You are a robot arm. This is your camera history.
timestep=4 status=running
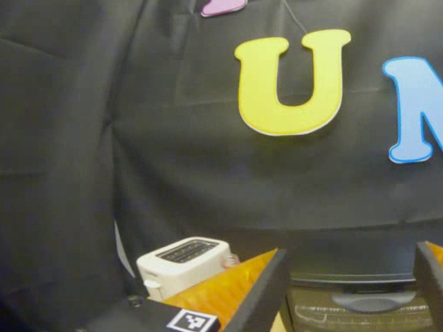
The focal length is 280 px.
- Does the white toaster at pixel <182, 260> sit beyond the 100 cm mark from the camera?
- Nope.
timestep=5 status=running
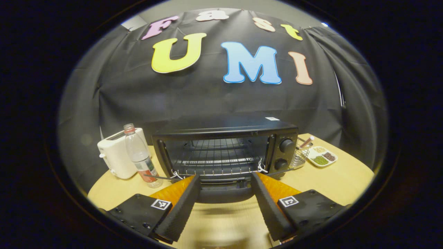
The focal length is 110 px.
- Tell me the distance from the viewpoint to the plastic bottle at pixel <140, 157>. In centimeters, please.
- Roughly 23.4 cm.
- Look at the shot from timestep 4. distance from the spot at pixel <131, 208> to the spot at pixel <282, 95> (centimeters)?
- Roughly 69.1 cm.
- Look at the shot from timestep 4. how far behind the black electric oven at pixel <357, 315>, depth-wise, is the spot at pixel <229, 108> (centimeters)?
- Roughly 46.6 cm.
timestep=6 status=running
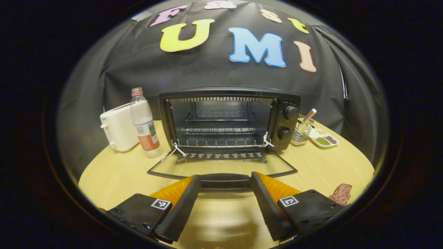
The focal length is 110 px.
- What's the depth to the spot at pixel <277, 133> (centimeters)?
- Roughly 27.4 cm.
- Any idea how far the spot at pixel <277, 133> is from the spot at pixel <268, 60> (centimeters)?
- Roughly 53.2 cm.
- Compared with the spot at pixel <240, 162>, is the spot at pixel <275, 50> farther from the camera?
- Yep.
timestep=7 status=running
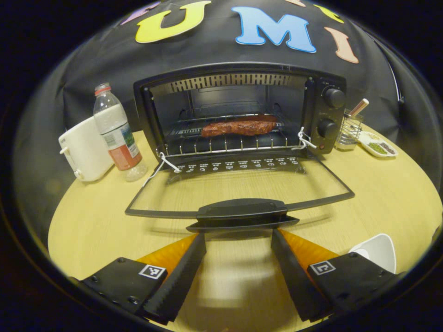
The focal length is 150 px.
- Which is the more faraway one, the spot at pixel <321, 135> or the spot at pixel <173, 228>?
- The spot at pixel <321, 135>.
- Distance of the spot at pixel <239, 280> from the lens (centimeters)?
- Roughly 11.3 cm.
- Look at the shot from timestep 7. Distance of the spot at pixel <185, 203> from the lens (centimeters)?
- Roughly 21.6 cm.
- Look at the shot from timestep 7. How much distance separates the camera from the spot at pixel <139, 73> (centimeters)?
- Roughly 40.3 cm.
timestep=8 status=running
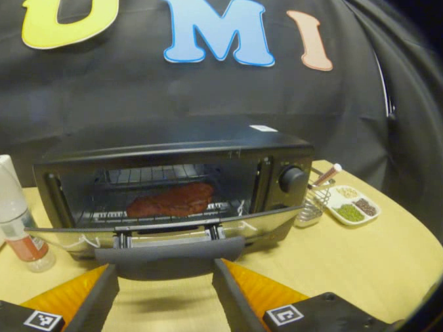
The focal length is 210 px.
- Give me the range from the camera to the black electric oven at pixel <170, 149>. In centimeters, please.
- Roughly 21.8 cm.
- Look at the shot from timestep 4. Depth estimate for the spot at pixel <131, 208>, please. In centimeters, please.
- Roughly 96.6 cm.
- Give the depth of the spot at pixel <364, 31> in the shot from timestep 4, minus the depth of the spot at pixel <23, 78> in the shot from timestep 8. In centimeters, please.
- 30.6 cm.
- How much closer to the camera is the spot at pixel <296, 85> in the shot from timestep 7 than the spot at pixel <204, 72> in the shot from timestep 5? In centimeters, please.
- 32.4 cm.
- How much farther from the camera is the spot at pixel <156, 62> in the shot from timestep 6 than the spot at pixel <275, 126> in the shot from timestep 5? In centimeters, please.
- 21.1 cm.
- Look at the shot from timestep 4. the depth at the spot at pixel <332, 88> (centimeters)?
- Roughly 67.3 cm.
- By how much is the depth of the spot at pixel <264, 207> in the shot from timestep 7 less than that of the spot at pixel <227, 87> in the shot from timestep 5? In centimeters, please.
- 41.5 cm.
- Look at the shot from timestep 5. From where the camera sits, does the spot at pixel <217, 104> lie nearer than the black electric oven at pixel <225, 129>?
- Nope.
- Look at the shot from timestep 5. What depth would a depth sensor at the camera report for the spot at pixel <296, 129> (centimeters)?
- Roughly 22.5 cm.
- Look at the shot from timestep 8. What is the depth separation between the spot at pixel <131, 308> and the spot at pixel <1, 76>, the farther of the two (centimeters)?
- Roughly 8.7 cm.
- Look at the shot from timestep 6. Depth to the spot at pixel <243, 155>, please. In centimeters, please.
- Roughly 31.5 cm.
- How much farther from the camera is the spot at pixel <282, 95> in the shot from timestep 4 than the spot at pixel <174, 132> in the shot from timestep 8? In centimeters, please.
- 45.9 cm.
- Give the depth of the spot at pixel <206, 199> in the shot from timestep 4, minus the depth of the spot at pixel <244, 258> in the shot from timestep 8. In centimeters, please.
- 53.4 cm.
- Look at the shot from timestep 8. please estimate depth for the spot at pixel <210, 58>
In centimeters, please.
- Roughly 53.8 cm.
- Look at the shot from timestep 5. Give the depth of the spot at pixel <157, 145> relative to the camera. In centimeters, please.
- Roughly 23.4 cm.
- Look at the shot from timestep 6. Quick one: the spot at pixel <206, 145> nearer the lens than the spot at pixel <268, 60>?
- Yep.
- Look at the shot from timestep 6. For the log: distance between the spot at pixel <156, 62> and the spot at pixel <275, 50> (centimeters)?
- Roughly 72.5 cm.
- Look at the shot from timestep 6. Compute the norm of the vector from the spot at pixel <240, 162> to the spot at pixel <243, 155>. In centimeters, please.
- Roughly 3.0 cm.
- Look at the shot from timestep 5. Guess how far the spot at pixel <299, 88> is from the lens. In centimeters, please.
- Roughly 57.7 cm.
